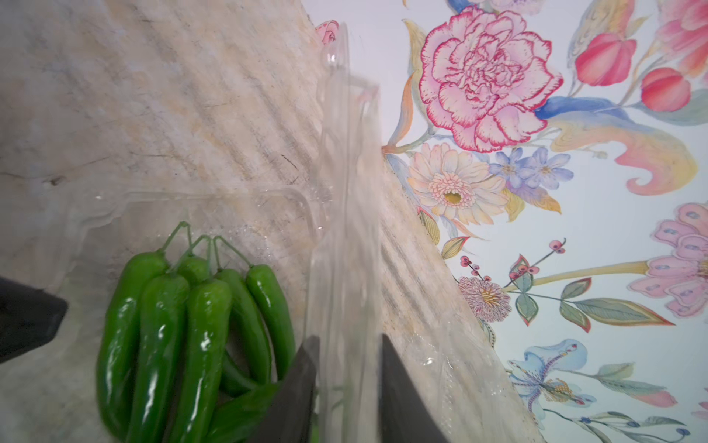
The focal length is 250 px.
point-to-point distance the surface at (209, 321)–the surface at (589, 110): 379 millimeters.
proximity winner the surface at (270, 278) vs the surface at (392, 374): The surface at (392, 374).
the surface at (597, 345) / the surface at (138, 423) distance: 529 millimeters.
more distant: the surface at (209, 321) or the surface at (309, 314): The surface at (309, 314).
deeper of the surface at (589, 110) and the surface at (597, 345): The surface at (597, 345).
measured depth of the surface at (138, 423): 102 millimeters.
estimated 3D distance, the surface at (392, 374) to the surface at (270, 278): 117 millimeters.
